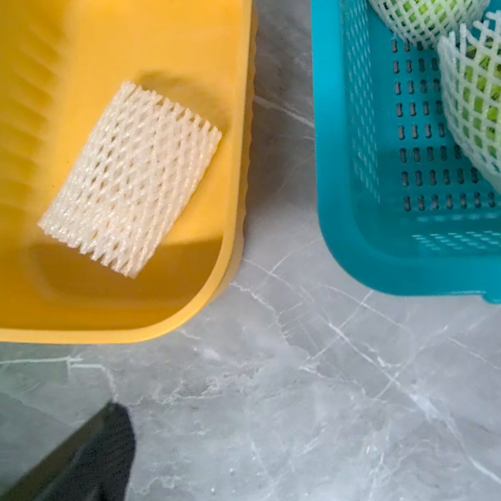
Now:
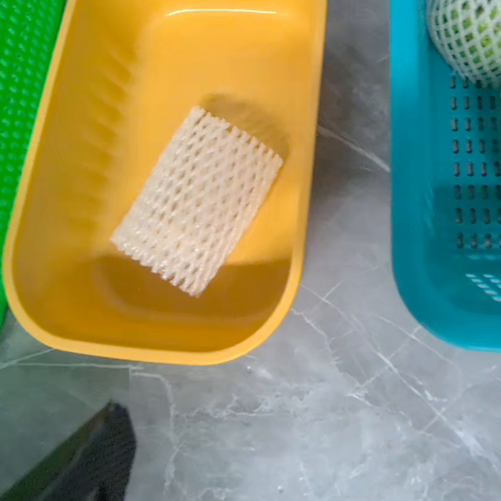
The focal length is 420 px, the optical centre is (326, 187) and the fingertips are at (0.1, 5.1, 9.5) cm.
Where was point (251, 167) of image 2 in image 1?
[186, 140]
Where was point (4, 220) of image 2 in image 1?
out of view
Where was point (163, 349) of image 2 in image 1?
[91, 329]
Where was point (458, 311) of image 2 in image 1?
[388, 258]
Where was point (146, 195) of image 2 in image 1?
[74, 176]
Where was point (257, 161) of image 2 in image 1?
[192, 134]
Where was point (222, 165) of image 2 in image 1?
[153, 139]
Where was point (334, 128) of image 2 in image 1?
[275, 98]
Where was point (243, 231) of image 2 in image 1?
[181, 208]
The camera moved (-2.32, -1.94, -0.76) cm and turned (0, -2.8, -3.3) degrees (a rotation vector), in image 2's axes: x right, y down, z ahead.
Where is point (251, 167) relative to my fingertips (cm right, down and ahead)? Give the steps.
Same point in image 1: (186, 140)
Lens distortion: small
Corrected for the turn = (186, 140) rotated by (0, 2.8, 3.3) degrees = (211, 133)
Disparity in x = 211 - 251 = -40 px
Pixels from centre = 211 - 326 = -115 px
Depth = (focal length * move right - pixels from centre * move ahead) / disparity = (420 * (-2.32) - (-115) * (-0.76)) / (-40) = (-974.4 - 87.4) / (-40) = -1061.8 / (-40) = 26.5 cm
Right of the camera = (x - centre x) * depth / focal length = (251 - 326) * 26.5 / 420 = -4.7 cm
Down from the camera = (y - centre y) * depth / focal length = (167 - 187) * 26.5 / 420 = -1.3 cm
Offset = (right, down, depth) - fingertips = (-4.7, -1.3, 26.5) - (0.1, 5.1, 9.5) = (-4.8, -6.4, 17.0) cm
Would closing now pinch that exact spot? no
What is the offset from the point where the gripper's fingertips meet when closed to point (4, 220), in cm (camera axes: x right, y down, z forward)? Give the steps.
Same point in image 1: out of view, so can't triangulate
Depth: about 26.1 cm
Right of the camera: about -20.2 cm
Down from the camera: about 1.9 cm
Offset = (right, down, depth) - fingertips = (-20.2, 1.9, 26.1) - (0.1, 5.1, 9.5) = (-20.3, -3.2, 16.6) cm
Would closing now pinch that exact spot? no
